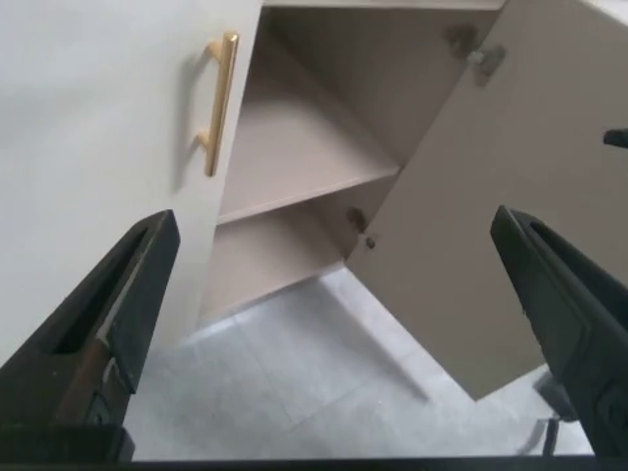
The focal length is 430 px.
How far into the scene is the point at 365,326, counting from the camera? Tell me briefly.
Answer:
1012 millimetres, roughly.
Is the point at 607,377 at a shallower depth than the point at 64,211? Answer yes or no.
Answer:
yes
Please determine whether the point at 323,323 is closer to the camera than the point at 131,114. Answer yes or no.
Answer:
no
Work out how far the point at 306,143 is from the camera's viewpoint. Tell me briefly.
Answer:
I'd say 738 millimetres.
